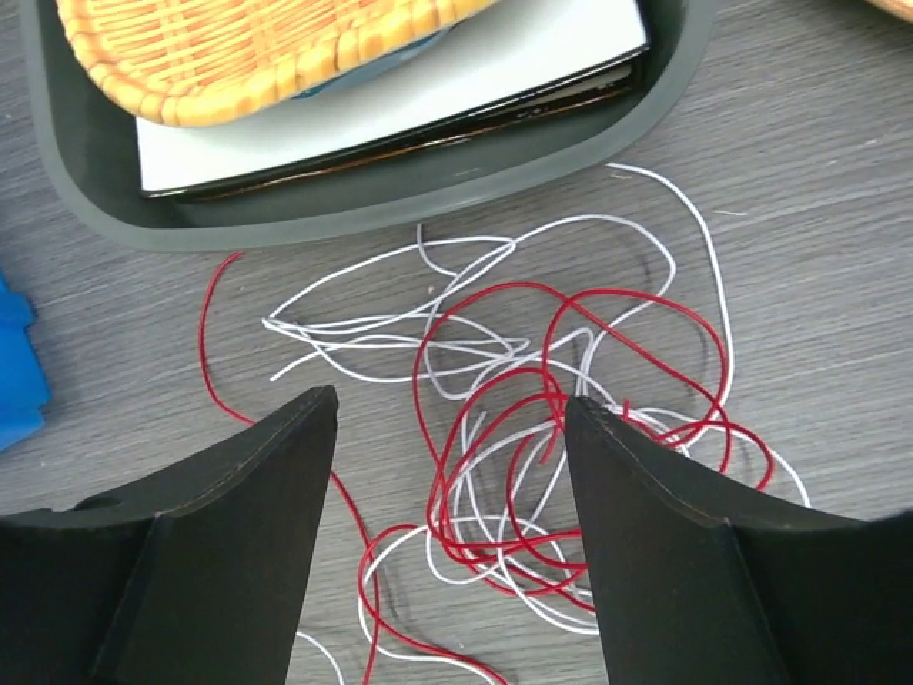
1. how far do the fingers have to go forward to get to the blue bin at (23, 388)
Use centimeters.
approximately 6.9 centimeters
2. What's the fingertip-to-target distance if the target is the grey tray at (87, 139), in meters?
approximately 0.193 meters
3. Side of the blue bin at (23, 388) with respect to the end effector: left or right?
left
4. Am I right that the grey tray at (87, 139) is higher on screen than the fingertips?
yes
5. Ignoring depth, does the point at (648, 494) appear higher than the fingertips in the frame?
no
